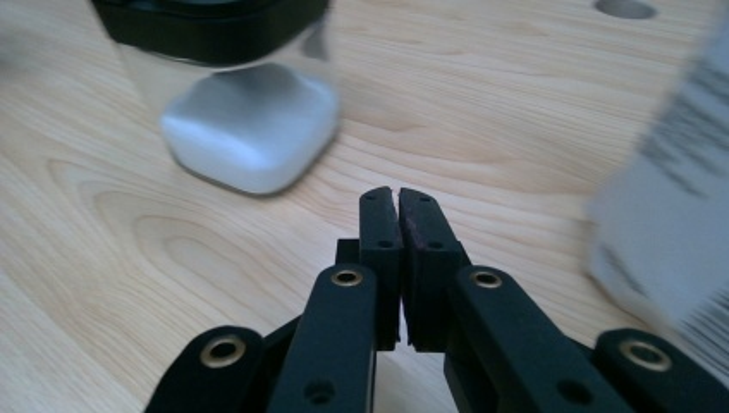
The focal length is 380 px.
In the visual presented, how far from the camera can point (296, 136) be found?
0.177m

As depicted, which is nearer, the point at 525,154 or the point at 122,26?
the point at 122,26

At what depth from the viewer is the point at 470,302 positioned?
65 millimetres

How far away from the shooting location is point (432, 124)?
0.693ft

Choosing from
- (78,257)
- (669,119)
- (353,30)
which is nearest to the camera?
(669,119)

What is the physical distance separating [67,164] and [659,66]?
1.209ft

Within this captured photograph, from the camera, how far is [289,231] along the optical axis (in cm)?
16.0

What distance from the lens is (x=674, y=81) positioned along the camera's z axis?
240mm

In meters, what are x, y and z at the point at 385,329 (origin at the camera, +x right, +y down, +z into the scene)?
(0.005, 0.026, 0.080)

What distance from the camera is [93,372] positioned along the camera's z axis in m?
0.121

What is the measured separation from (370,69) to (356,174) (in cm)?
10.5

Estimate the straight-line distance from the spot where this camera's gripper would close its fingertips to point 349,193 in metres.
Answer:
0.066

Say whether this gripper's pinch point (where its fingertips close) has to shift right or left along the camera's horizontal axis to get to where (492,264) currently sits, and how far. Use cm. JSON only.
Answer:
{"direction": "right", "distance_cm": 4.2}

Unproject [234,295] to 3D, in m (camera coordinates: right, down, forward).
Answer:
(-0.049, 0.033, 0.140)

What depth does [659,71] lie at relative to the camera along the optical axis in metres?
0.249

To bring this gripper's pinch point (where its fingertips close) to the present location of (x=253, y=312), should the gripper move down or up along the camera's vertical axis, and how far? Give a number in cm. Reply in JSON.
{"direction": "down", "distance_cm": 3.2}

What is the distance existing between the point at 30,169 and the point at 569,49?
1.139ft

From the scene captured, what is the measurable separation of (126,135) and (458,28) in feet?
0.819

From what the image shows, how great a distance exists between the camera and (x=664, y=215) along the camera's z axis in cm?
10.6

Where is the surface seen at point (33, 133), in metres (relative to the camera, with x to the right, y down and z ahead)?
(-0.188, -0.042, 0.211)

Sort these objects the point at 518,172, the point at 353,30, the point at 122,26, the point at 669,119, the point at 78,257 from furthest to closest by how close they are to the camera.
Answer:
the point at 353,30 > the point at 518,172 > the point at 78,257 > the point at 122,26 > the point at 669,119

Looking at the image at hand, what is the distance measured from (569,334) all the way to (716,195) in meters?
0.061

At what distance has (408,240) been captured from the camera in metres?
0.086

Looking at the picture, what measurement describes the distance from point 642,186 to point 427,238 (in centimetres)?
7.7

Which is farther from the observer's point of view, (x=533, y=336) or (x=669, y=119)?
(x=669, y=119)

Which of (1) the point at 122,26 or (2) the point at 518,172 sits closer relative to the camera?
(1) the point at 122,26

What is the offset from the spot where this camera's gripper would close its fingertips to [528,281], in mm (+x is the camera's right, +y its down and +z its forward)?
(54, 22, 30)
